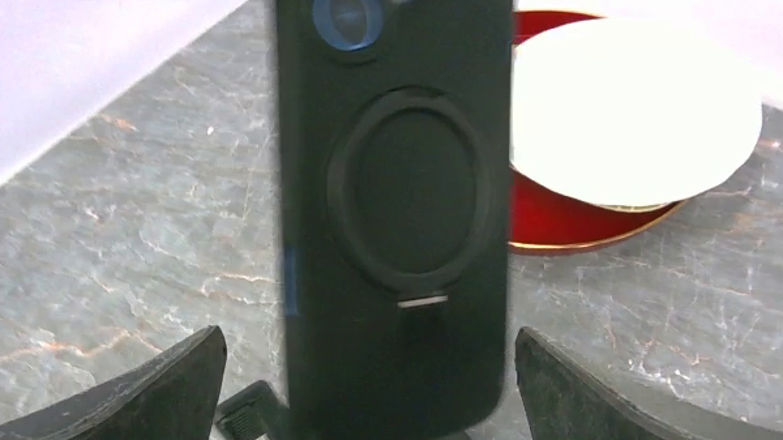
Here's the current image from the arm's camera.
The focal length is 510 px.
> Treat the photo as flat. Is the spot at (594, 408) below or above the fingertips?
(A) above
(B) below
(B) below
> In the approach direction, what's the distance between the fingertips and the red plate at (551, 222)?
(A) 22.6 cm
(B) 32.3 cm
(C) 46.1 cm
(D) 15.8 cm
(A) 22.6 cm
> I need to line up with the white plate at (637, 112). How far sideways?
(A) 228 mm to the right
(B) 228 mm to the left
(A) 228 mm to the right
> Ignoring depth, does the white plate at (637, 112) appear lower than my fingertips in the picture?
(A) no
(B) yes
(A) no
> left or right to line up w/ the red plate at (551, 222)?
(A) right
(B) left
(A) right
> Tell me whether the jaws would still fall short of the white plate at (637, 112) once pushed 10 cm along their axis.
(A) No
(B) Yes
(B) Yes
